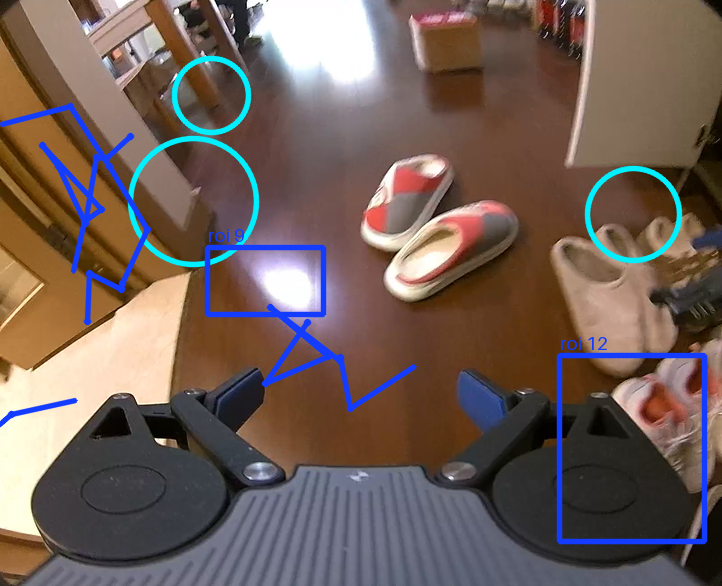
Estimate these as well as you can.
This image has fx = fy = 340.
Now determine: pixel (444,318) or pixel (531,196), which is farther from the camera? pixel (531,196)
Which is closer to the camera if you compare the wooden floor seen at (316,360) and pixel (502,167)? the wooden floor seen at (316,360)
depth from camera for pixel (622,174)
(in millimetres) 625 mm
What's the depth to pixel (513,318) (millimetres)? 533 mm
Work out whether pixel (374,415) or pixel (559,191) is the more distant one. pixel (559,191)
